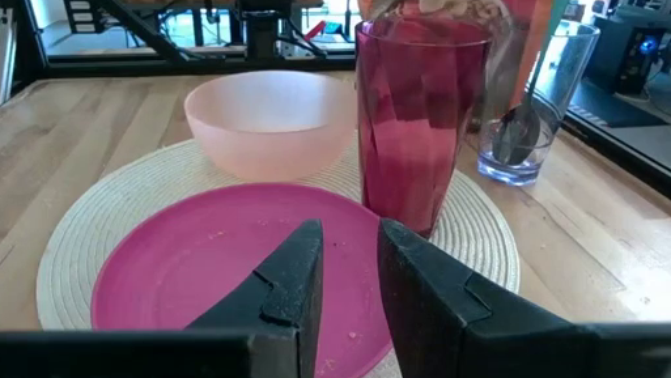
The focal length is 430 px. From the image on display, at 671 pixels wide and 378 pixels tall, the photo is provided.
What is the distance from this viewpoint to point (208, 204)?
34.4cm

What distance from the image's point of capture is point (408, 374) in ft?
0.287

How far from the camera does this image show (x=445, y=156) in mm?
302

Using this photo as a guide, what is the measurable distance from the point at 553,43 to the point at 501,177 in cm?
13.2

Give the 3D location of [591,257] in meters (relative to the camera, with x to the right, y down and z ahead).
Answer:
(0.199, 0.053, 0.338)

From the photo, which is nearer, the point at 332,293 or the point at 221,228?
the point at 332,293

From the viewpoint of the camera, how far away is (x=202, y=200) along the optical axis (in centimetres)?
34.2

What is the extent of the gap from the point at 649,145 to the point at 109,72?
9.734 feet

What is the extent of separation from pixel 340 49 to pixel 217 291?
617 mm

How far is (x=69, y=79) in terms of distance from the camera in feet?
2.253

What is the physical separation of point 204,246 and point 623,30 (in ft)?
13.262

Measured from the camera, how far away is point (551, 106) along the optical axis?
382 mm

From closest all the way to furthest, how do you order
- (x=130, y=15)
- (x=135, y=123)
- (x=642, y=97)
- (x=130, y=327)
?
(x=130, y=327) → (x=135, y=123) → (x=130, y=15) → (x=642, y=97)

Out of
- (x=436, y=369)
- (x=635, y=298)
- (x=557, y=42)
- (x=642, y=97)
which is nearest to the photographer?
(x=436, y=369)

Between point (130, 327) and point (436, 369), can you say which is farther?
point (130, 327)

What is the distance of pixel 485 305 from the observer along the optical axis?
0.066 metres

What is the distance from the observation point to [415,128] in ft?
0.938

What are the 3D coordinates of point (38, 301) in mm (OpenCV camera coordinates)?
(-196, 74, 276)

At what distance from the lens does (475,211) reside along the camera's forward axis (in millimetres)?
378

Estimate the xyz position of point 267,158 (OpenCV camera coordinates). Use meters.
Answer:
(-0.060, -0.027, 0.374)

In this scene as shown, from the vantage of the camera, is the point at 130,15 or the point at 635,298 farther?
the point at 130,15

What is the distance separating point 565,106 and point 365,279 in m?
0.250

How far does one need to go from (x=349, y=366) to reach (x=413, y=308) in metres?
0.171
